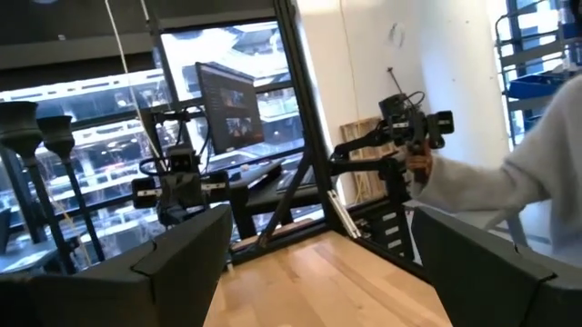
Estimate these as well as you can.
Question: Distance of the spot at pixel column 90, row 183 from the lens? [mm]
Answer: 3119 millimeters

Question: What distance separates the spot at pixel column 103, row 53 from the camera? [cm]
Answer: 275.2 centimeters

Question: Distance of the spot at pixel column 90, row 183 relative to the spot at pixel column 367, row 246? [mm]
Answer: 3374 millimeters

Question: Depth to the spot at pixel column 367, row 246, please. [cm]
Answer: 70.0 centimeters

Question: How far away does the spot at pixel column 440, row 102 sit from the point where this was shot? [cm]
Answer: 343.7 centimeters

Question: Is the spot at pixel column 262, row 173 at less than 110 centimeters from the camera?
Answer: no

